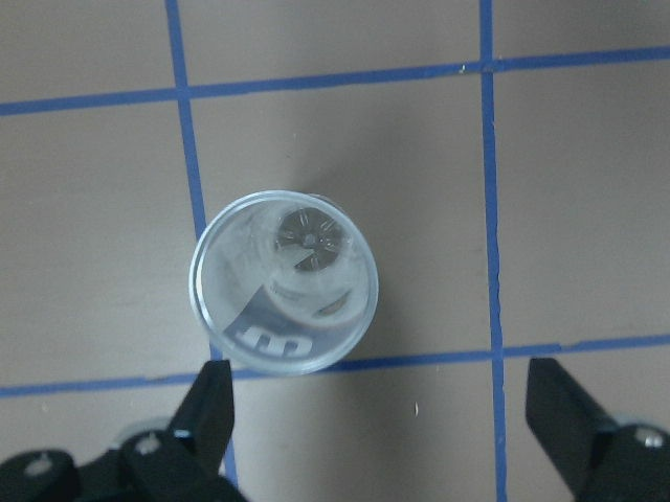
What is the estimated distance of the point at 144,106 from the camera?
15.32 inches

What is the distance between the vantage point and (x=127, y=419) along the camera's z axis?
0.423 meters

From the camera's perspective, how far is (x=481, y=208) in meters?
0.401

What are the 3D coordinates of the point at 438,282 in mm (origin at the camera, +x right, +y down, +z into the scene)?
(79, 28, 409)

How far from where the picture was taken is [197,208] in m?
0.400

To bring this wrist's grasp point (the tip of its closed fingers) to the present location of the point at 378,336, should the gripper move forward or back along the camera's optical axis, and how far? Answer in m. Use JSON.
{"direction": "forward", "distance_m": 0.256}

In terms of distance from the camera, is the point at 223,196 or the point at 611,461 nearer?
the point at 611,461

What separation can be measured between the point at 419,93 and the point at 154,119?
0.695 ft

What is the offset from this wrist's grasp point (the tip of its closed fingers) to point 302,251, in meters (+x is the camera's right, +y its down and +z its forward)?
(-0.046, -0.037, 0.245)

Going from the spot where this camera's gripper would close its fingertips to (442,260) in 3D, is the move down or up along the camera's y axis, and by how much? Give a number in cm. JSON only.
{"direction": "up", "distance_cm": 2.9}

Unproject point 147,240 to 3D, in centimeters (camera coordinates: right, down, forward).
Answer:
(-16.2, -0.8, 40.3)

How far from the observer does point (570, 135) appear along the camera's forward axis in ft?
1.293

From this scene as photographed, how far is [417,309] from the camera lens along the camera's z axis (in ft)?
1.350

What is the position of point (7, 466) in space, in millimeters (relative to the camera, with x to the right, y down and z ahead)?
(-64, 42, 93)

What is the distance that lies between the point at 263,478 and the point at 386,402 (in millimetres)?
129

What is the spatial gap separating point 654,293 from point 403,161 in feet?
0.788

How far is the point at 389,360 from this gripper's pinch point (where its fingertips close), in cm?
26.5

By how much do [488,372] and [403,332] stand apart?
0.082 meters

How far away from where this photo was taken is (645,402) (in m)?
0.424

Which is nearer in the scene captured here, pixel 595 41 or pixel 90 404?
pixel 595 41

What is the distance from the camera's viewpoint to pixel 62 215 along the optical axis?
400 millimetres

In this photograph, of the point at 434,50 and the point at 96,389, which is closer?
the point at 434,50

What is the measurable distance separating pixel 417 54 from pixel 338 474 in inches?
14.16

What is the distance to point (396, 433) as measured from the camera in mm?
426

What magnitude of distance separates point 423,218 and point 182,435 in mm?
317
